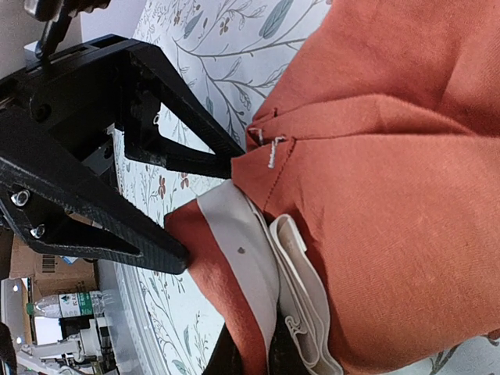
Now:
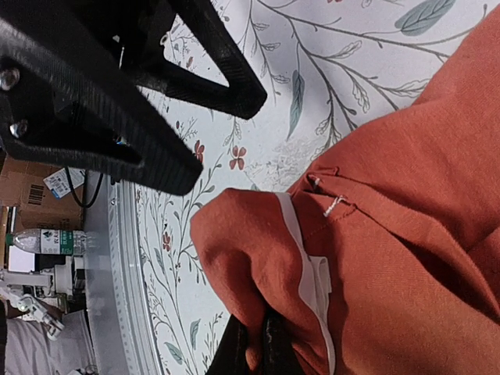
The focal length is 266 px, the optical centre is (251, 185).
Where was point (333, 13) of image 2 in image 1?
[223, 42]
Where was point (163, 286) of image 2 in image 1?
[160, 308]
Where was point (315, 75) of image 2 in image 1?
[218, 95]
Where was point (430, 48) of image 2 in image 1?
[282, 40]
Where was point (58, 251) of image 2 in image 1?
[78, 313]
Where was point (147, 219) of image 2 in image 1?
hidden
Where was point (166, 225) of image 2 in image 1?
hidden
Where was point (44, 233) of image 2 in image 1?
[62, 298]
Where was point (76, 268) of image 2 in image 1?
[100, 326]
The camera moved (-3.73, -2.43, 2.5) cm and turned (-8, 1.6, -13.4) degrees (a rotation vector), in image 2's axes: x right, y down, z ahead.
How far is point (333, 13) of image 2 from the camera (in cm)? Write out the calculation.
Same point in image 1: (223, 42)
Lens distortion: too large to triangulate
Depth by eye: about 10.6 cm
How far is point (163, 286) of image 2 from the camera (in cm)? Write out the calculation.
Same point in image 1: (160, 308)
Lens distortion: too large to triangulate
Depth by eye: about 20.3 cm
